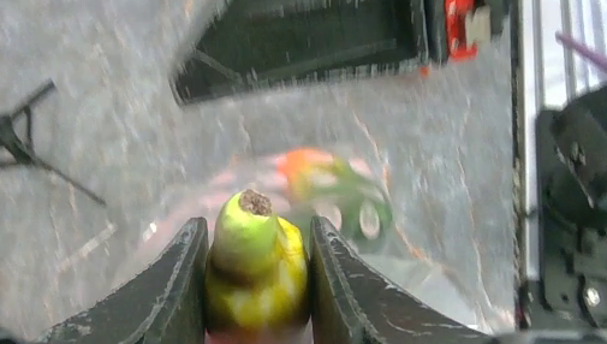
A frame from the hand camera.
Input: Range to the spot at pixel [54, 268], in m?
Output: 0.482 metres.
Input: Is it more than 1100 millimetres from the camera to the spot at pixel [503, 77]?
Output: no
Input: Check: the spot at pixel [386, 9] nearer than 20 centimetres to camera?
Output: yes
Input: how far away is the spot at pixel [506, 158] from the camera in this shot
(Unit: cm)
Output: Depth: 50.7 centimetres.
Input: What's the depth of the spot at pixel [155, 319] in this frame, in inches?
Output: Looks like 3.1 inches.
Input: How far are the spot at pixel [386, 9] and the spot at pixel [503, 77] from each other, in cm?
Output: Around 44.2 centimetres, point to point.
